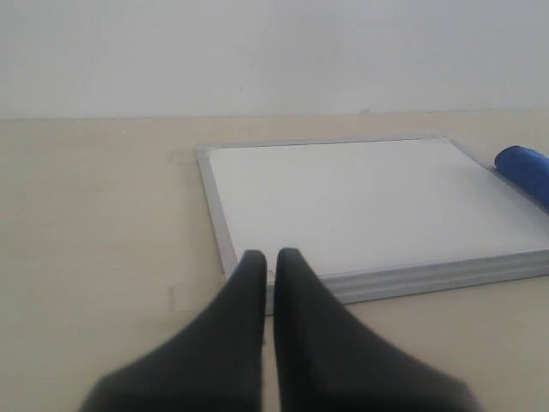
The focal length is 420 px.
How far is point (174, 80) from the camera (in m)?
0.64
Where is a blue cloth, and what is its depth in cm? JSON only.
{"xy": [523, 165], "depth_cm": 56.5}
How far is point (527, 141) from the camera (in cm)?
68.1
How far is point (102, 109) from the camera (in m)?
0.64
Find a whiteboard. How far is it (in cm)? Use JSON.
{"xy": [408, 206], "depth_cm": 49.7}
